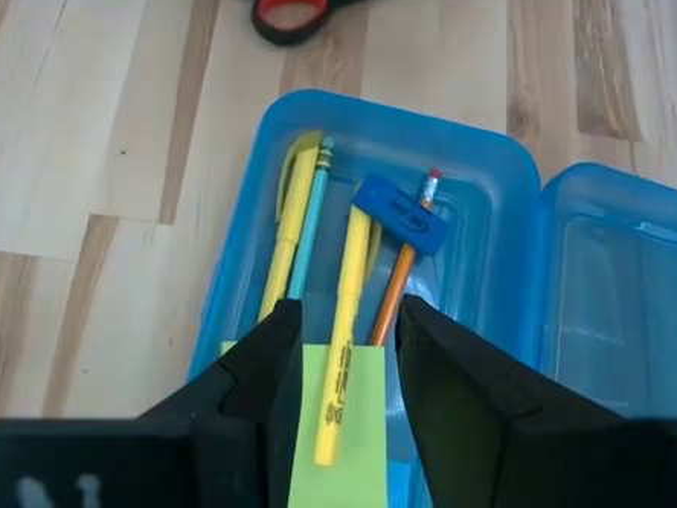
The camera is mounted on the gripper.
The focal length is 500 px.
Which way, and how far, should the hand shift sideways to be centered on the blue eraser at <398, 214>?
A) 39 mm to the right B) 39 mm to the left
A
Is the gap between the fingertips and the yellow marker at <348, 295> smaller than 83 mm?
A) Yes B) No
B
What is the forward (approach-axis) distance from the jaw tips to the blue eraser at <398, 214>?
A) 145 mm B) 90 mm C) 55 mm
A
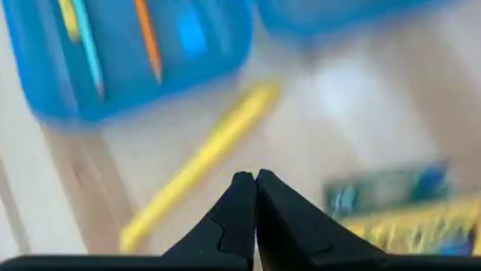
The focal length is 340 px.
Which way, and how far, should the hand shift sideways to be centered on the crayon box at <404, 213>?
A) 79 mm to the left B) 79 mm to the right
B
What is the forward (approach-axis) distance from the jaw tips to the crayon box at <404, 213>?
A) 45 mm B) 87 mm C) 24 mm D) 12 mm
A
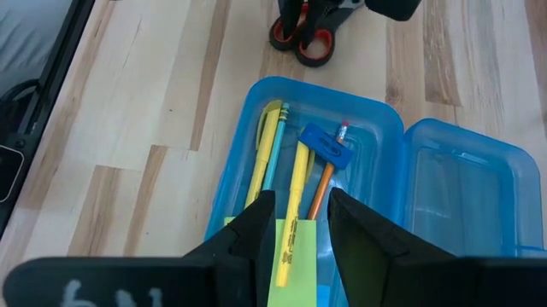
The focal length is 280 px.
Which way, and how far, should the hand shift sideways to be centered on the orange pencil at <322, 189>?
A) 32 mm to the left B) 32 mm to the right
B
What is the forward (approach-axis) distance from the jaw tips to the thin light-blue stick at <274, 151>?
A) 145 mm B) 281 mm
A
